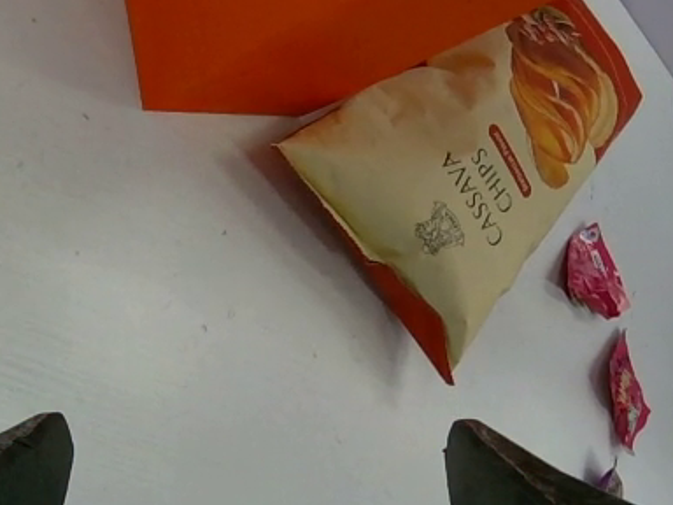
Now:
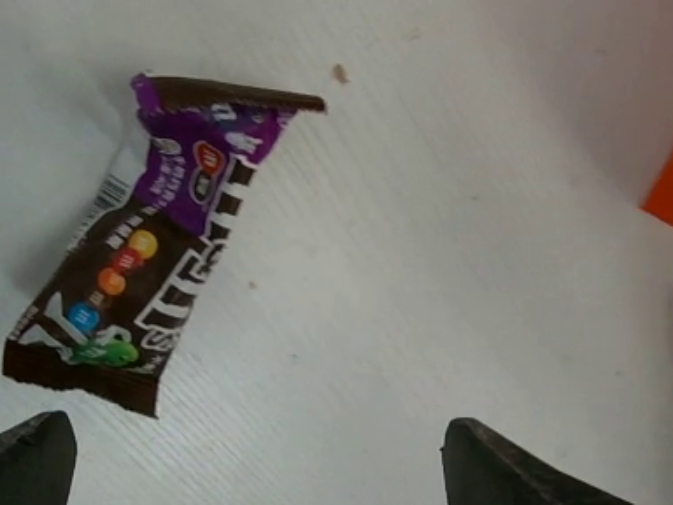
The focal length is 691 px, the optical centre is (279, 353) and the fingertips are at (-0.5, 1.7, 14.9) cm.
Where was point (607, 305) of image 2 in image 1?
[177, 189]
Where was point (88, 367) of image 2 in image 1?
out of view
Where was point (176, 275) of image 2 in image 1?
out of view
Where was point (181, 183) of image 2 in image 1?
out of view
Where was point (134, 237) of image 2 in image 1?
out of view
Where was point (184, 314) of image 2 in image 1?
out of view
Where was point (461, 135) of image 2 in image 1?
out of view
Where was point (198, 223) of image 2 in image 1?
out of view
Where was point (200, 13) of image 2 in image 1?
out of view
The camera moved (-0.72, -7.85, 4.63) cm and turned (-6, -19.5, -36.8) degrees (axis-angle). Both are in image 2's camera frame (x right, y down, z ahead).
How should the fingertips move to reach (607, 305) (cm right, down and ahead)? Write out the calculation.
In image 1: (177, 189)
Lens distortion: small
Without the rotation = (177, 189) rotated by (6, 19.5, 36.8) degrees = (551, 153)
Parallax in y = 153 - 305 = -152 px
Pixels from centre = 153 - 353 = -200 px
Depth = (focal length * move down - pixels from centre * move ahead) / parallax = (691 * (-7.85) - (-200) * 4.63) / (-152) = (-5424.35 - (-926)) / (-152) = -4498.35 / (-152) = 29.6 cm
Right of the camera = (x - centre x) * depth / focal length = (607 - 279) * 29.6 / 691 = 14.1 cm
Down from the camera = (y - centre y) * depth / focal length = (305 - 353) * 29.6 / 691 = -2.1 cm
Offset = (right, down, depth) - fingertips = (14.1, -2.1, 29.6) - (-0.5, 1.7, 14.9) = (14.6, -3.8, 14.7) cm
Would the fingertips close on that exact spot? no
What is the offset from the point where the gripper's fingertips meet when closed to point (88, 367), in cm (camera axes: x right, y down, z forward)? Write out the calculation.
In image 1: out of view, so can't triangulate
Depth by eye ~ 23.0 cm
Right of the camera = (x - centre x) * depth / focal length = (88 - 279) * 23.0 / 691 = -6.4 cm
Down from the camera = (y - centre y) * depth / focal length = (367 - 353) * 23.0 / 691 = 0.5 cm
Offset = (right, down, depth) - fingertips = (-6.4, 0.5, 23.0) - (-0.5, 1.7, 14.9) = (-5.9, -1.2, 8.1) cm
Would the fingertips close on that exact spot? no
